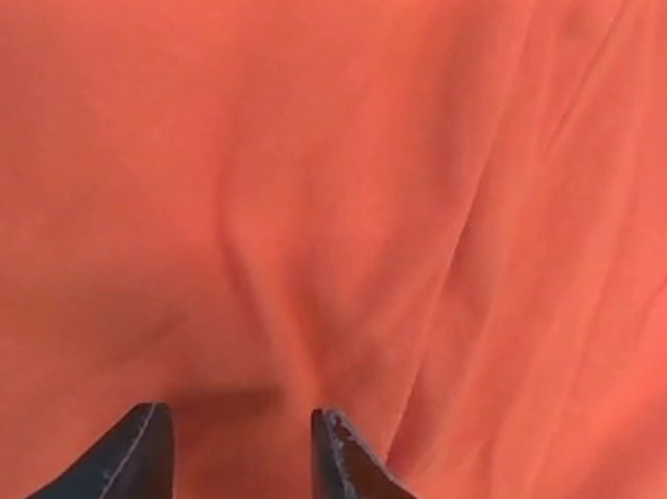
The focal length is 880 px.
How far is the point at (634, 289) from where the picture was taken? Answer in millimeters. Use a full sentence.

The camera sees the point at (634, 289) at a depth of 191 mm.

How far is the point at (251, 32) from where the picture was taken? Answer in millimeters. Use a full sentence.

The camera sees the point at (251, 32) at a depth of 157 mm.

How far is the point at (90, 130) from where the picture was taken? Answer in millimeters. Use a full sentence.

The camera sees the point at (90, 130) at a depth of 153 mm.

